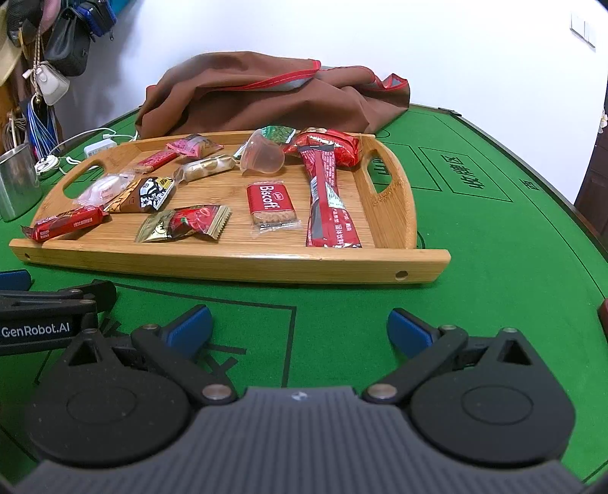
Say whether the spot at pixel column 198, row 43 sits closer to the lens than the spot at pixel column 95, row 404 does. Answer: No.
Depth to the spot at pixel column 220, row 116, please. [centimetres] Just the number. Answer: 36.4
how far away is the spot at pixel column 125, row 192 from the camera in this shot
[centimetres] Just the number. Answer: 24.3
